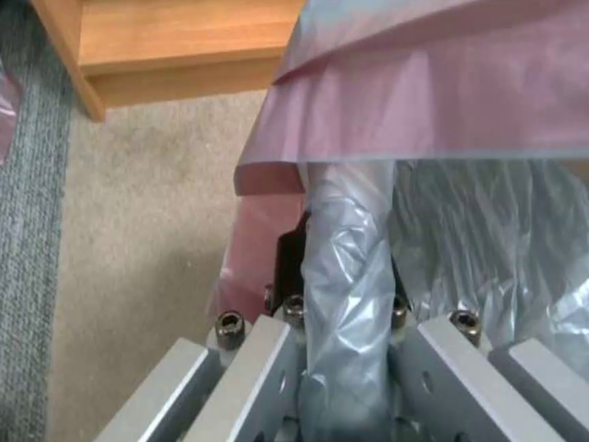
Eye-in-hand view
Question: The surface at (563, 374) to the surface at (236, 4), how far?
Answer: 43.8cm

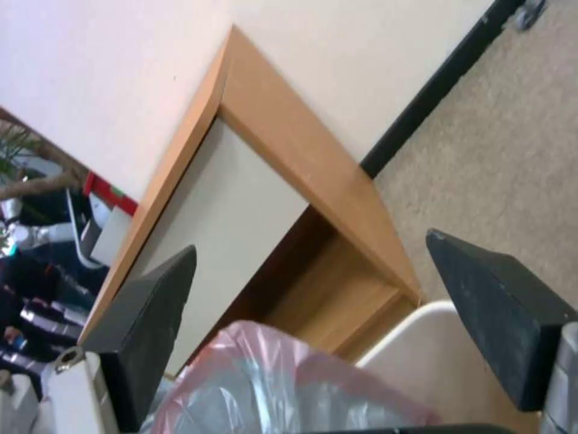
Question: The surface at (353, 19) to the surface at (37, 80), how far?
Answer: 68.7cm

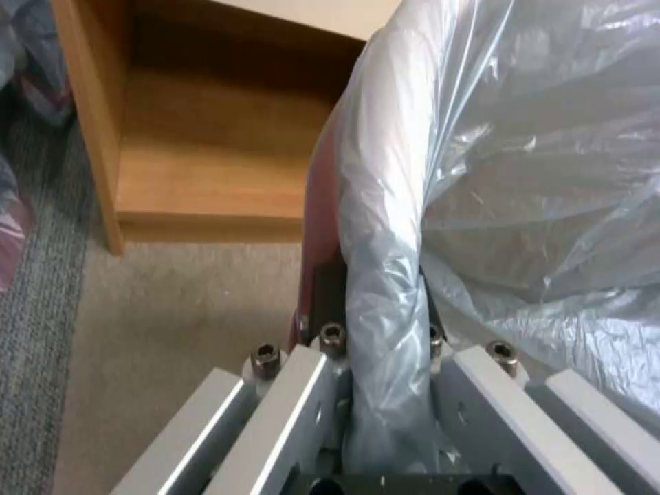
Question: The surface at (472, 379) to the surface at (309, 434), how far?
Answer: 4.1cm

